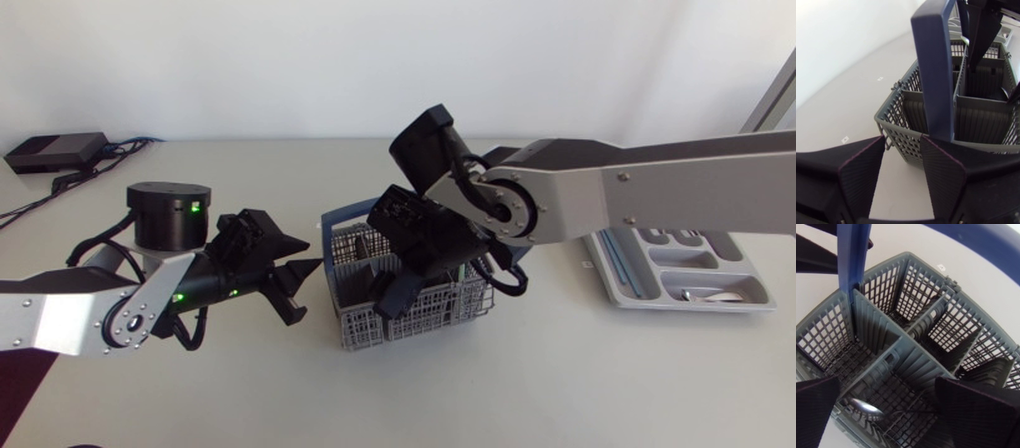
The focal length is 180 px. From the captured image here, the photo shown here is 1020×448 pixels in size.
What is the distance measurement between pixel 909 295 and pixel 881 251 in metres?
0.175

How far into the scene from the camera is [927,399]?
222mm

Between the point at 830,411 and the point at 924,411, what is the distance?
158 millimetres

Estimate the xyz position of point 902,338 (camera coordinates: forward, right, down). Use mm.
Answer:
(152, -5, 3)

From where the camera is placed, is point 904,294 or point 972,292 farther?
point 972,292

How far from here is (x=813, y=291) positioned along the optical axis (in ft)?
0.840

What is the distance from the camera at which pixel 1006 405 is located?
4.8 cm

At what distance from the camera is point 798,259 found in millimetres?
96

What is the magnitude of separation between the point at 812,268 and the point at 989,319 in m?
0.173

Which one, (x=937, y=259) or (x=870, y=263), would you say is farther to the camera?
(x=937, y=259)

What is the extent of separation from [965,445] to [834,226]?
193 mm

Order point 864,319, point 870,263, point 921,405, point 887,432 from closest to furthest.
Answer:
point 864,319 < point 887,432 < point 921,405 < point 870,263

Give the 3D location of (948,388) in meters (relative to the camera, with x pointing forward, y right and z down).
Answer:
(0.093, 0.023, 0.029)

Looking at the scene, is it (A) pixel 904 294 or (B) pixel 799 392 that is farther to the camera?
(A) pixel 904 294

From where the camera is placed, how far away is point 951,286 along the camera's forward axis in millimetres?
171

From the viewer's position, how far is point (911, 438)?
0.205 meters

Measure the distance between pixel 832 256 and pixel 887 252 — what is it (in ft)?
0.773

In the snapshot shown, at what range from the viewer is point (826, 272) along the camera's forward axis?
124mm

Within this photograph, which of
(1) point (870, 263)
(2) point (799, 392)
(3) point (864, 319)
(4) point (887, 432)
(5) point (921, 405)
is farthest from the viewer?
(1) point (870, 263)

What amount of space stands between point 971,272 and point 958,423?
1.179ft

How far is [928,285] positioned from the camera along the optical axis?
183 mm

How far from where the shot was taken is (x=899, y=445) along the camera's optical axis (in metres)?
0.197

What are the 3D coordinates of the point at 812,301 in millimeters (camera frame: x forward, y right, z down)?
(249, -153, -55)
